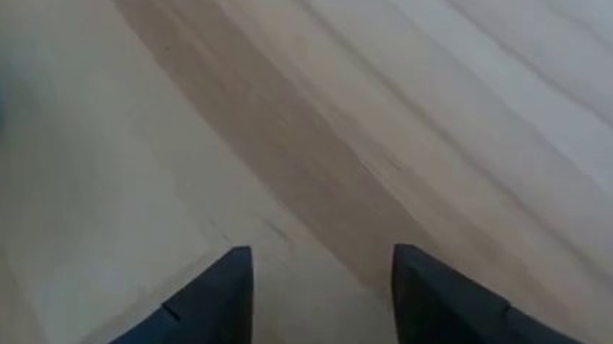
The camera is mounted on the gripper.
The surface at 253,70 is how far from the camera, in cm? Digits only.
14.7
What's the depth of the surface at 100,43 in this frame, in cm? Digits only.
15.0
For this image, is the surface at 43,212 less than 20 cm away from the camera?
yes
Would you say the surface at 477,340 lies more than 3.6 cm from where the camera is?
yes
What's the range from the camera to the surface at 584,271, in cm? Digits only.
12.4
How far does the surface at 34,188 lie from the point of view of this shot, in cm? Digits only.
12.8
